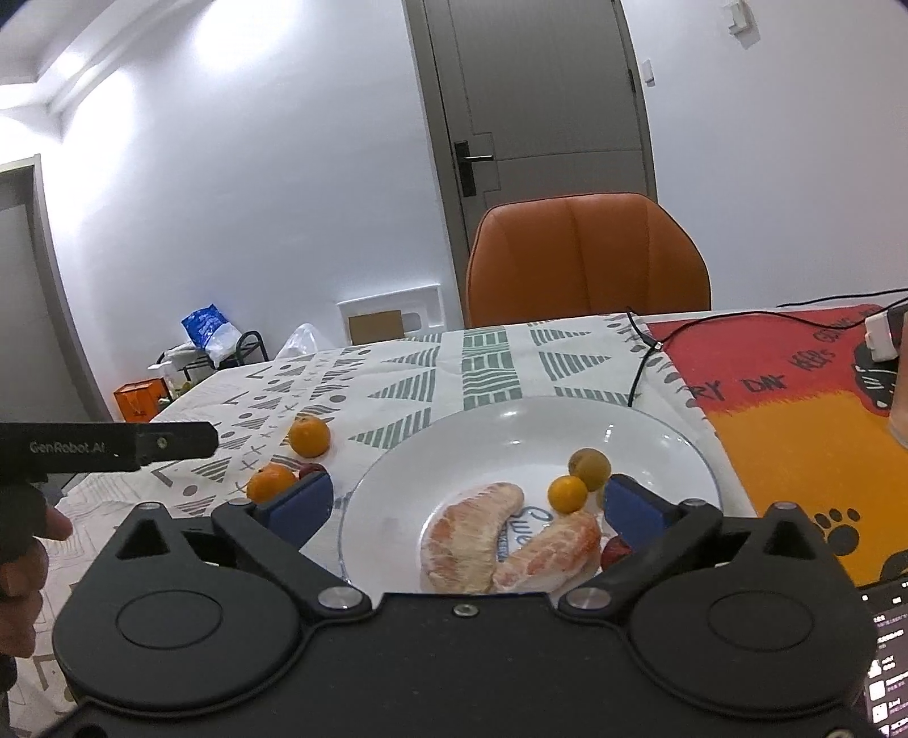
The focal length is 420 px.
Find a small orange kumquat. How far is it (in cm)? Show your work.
Location: (567, 494)
Endpoints: (549, 502), (586, 486)
Size in the image = √((586 − 549)² + (502 − 486)²) = 40 px
Actual size ≈ 2.3 cm
Depth = focal length × actual size ÷ size in the image = 420 × 2.3 ÷ 40 = 24.1 cm
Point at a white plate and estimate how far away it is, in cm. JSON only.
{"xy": [511, 420], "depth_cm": 30.0}
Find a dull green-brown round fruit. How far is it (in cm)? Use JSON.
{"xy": [590, 468], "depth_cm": 24.4}
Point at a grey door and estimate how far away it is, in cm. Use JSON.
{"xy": [539, 114], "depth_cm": 143.2}
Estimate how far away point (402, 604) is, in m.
0.06
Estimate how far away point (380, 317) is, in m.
1.78
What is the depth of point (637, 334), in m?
0.45
